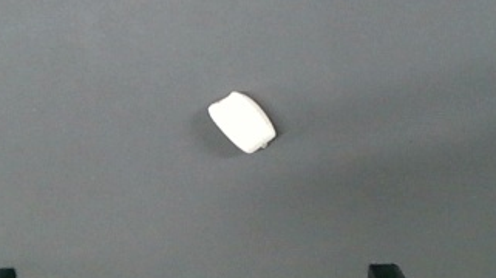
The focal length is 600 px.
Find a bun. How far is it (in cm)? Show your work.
Pixel: (240, 121)
Edge pixels: (221, 100), (266, 144)
Size in the image = √((266 − 221)² + (144 − 100)²) = 63 px
True size ≈ 5.9 cm
Distance = focal length × true size ÷ size in the image = 600 × 5.9 ÷ 63 = 56.2 cm
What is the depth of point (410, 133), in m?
0.57
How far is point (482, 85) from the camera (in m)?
0.56
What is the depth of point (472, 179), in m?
0.57
